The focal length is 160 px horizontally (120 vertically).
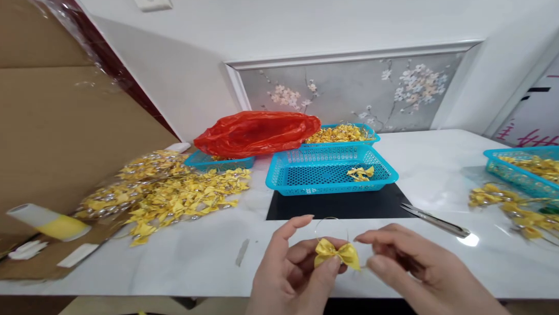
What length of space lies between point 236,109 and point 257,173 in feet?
1.17

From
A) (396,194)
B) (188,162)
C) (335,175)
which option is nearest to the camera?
(396,194)

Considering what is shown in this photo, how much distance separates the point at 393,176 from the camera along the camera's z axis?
0.32 meters

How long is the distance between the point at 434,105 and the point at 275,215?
73.5cm

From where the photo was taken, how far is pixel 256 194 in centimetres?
41.9

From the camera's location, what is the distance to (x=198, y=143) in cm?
50.8

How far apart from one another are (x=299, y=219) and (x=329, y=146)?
372 millimetres

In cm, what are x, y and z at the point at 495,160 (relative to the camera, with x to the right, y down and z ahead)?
(49.3, 0.9, 30.9)

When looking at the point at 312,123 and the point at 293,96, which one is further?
the point at 293,96

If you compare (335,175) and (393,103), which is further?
(393,103)

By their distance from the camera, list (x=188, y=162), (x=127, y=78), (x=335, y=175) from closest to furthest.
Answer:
(x=335, y=175) < (x=188, y=162) < (x=127, y=78)

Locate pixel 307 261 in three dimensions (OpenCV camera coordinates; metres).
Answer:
(0.030, 0.146, 0.177)

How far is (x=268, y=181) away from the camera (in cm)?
36.5

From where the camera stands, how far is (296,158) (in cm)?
50.5

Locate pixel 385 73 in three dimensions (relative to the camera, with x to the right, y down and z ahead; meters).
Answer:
(0.348, -0.366, 0.485)

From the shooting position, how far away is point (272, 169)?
40.6 cm

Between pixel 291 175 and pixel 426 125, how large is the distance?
24.33 inches

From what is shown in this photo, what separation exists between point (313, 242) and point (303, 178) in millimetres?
262

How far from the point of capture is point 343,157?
1.571 feet

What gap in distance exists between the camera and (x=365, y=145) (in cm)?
45.7

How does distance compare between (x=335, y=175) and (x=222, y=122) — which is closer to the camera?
(x=335, y=175)

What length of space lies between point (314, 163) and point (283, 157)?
9.7cm

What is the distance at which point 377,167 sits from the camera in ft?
1.24
